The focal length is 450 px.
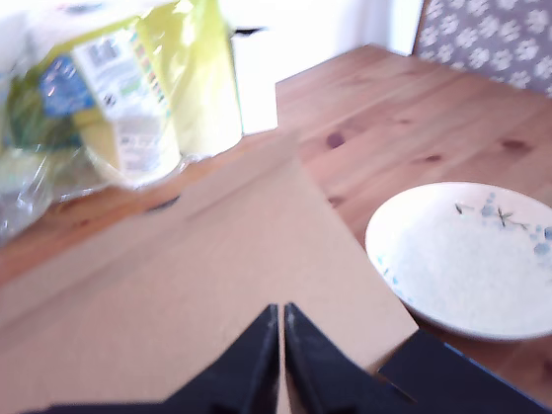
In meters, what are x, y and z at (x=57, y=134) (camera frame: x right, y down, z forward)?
(-0.249, -0.082, 0.511)

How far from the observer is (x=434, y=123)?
0.656 m

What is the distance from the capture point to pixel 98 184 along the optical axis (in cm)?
57.0

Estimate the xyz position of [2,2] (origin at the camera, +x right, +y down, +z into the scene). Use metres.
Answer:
(-0.311, -0.232, 0.509)

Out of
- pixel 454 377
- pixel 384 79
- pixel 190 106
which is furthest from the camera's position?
pixel 384 79

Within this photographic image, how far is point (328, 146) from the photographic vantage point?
0.632 meters

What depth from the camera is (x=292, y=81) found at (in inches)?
31.92

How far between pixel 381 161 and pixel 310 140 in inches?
4.35

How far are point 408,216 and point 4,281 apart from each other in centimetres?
43.6

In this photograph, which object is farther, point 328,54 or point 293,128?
point 328,54

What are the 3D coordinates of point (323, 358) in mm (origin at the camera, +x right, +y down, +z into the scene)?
(10, 33, 95)

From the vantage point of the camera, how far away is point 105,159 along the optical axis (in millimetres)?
558

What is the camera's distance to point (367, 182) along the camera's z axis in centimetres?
56.0

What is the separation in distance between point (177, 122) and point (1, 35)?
0.708 ft

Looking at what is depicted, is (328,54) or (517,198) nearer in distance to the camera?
(517,198)

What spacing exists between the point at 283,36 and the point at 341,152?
0.270 meters

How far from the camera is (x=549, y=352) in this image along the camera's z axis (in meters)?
0.363

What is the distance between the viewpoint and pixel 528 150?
583mm

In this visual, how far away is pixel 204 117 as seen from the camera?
594 millimetres

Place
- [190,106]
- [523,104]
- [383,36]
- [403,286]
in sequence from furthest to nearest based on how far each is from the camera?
[383,36], [523,104], [190,106], [403,286]

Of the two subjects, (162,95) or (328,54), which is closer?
(162,95)

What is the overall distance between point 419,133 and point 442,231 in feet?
0.702
